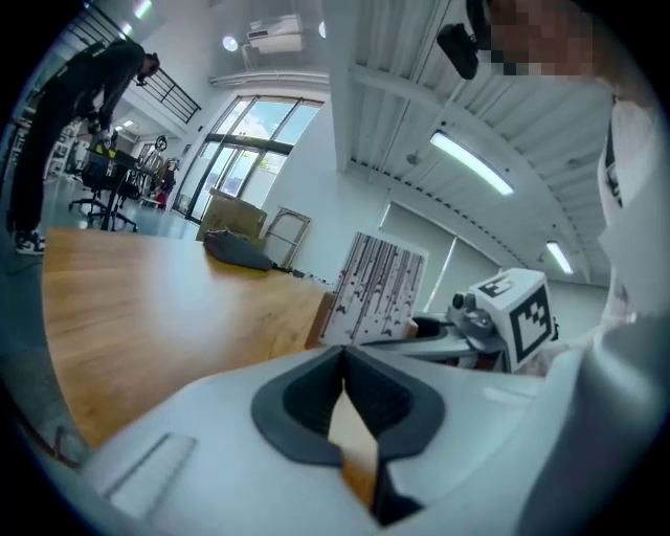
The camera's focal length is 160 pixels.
Point (387,124) is at a depth of 1.62 m.
Point (336,129) is at a depth of 1.81 m.
Point (220,249) is at a depth of 0.60 m.
Point (402,365) is at a depth of 0.07 m.
